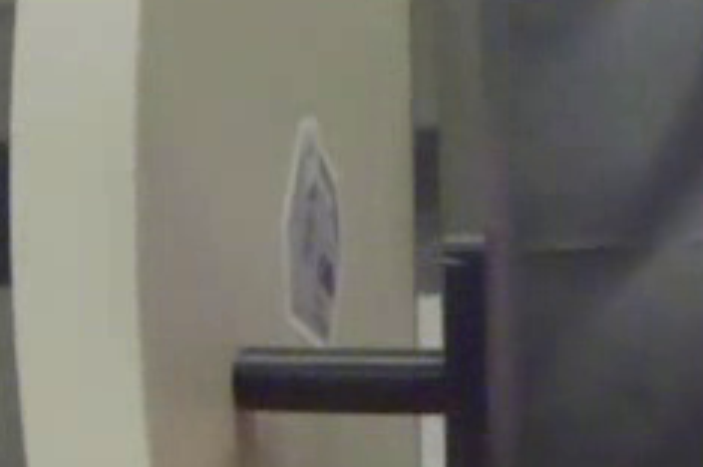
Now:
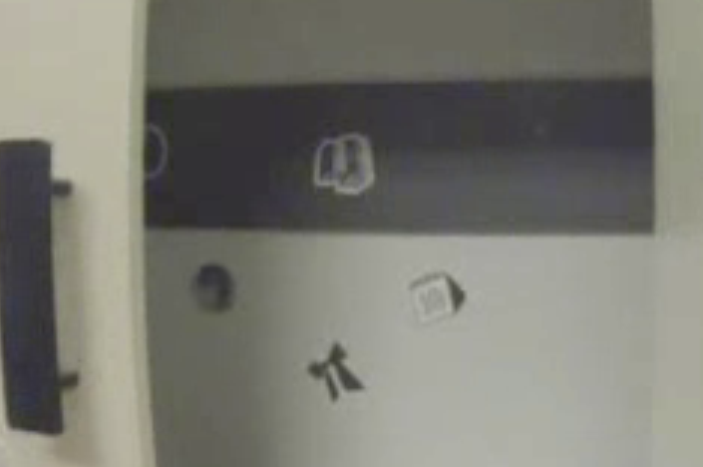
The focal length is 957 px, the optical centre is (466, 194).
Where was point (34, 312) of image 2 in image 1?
out of view
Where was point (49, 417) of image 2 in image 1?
out of view
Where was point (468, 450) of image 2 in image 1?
out of view
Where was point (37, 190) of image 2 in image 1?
out of view
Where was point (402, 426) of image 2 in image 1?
out of view
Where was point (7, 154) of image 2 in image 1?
out of view
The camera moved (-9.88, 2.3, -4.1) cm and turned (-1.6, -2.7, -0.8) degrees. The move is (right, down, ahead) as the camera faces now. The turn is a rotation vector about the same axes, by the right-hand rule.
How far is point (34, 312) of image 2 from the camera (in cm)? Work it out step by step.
Same point in image 1: out of view, so can't triangulate
Depth ~ 38.0 cm
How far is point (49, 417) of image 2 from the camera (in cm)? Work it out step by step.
Same point in image 1: out of view, so can't triangulate
Depth ~ 38.2 cm
